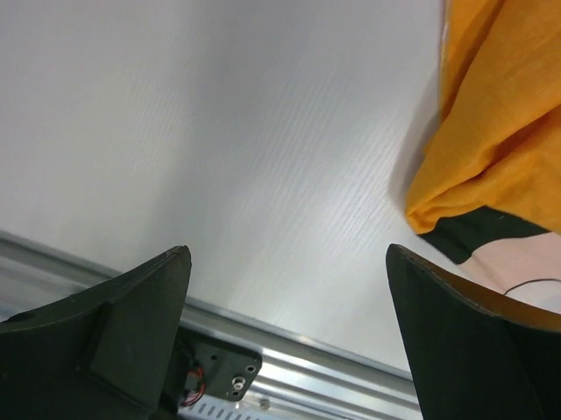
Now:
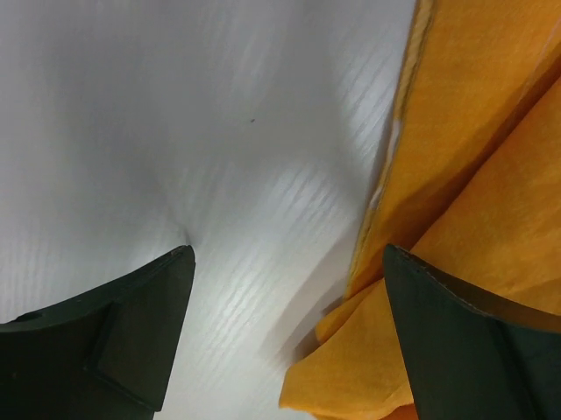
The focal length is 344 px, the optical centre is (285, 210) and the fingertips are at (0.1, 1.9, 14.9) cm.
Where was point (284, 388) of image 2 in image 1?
[408, 202]
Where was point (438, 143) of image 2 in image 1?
out of view
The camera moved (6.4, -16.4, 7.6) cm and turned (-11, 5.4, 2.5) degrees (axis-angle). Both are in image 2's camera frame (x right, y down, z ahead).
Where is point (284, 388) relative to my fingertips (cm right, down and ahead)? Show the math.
In image 1: (408, 202)
Lens distortion: small
Corrected for the turn = (408, 202) rotated by (11, -5.4, -2.5) degrees = (373, 131)
Shift in y = 131 − 388 = -257 px
Pixels from centre = 131 − 210 = -79 px
Depth = (focal length × move down − pixels from centre × move ahead) / shift = (344 × (-16.4) − (-79) × 7.6) / (-257) = (-5641.6 − (-600.4)) / (-257) = -5041.2 / (-257) = 19.6 cm
Right of the camera = (x − centre x) × depth / focal length = (284 − 285) × 19.6 / 344 = -0.1 cm
Down from the camera = (y − centre y) × depth / focal length = (388 − 210) × 19.6 / 344 = 10.1 cm
From the fingertips = (right, down, depth) − fingertips = (-0.1, 10.1, 19.6) − (0.1, 1.9, 14.9) = (-0.2, 8.2, 4.7) cm
Between the fingers? no
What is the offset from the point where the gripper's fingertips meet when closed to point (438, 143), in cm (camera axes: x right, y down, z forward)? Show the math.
In image 1: out of view, so can't triangulate
Estimated depth ≈ 12.9 cm
Right of the camera = (x − centre x) × depth / focal length = (438 − 285) × 12.9 / 344 = 5.7 cm
Down from the camera = (y − centre y) × depth / focal length = (143 − 210) × 12.9 / 344 = -2.5 cm
From the fingertips = (right, down, depth) − fingertips = (5.7, -2.5, 12.9) − (0.1, 1.9, 14.9) = (5.6, -4.4, -2.0) cm
Between the fingers? no
